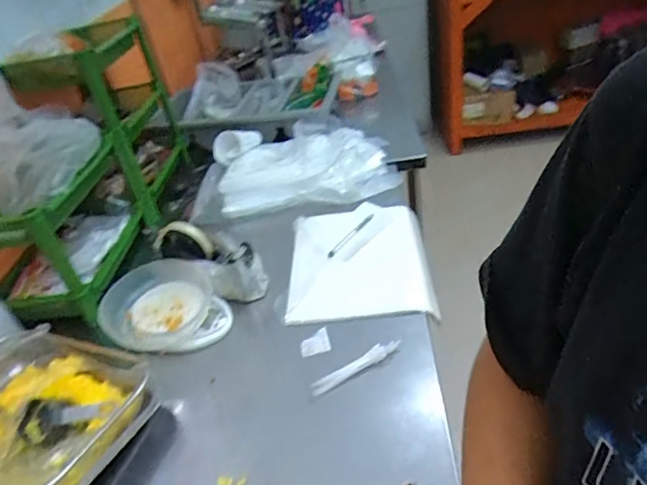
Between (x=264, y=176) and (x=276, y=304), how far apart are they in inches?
13.98

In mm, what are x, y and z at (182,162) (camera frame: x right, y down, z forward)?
(-331, -187, 1158)

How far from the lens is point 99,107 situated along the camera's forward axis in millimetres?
1005

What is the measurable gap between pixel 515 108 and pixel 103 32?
197.2cm

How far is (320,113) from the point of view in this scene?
1.160 m

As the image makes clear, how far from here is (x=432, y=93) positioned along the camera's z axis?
2255mm

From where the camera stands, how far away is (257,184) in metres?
1.012

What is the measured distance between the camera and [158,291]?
2.526ft

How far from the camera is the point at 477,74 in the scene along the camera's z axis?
240.5cm

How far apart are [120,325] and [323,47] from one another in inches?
41.84

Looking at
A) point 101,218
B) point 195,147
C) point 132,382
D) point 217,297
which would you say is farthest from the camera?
point 195,147

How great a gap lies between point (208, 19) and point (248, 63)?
15.19 inches

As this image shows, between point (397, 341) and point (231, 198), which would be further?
point (231, 198)

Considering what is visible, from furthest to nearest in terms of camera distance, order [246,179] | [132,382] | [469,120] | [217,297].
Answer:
[469,120] > [246,179] > [217,297] > [132,382]

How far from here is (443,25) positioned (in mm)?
2136

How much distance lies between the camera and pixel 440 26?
218.2 centimetres

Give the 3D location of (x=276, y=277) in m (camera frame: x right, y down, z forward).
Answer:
(-0.101, 0.076, 1.058)

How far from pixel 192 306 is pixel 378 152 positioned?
20.54 inches

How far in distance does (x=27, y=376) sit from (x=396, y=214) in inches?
24.31

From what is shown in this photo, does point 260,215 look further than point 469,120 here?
No

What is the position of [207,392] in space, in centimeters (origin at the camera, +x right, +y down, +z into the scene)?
(-15.1, 19.4, 64.5)

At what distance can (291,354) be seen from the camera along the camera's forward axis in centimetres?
67.3

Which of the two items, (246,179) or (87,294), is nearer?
(87,294)
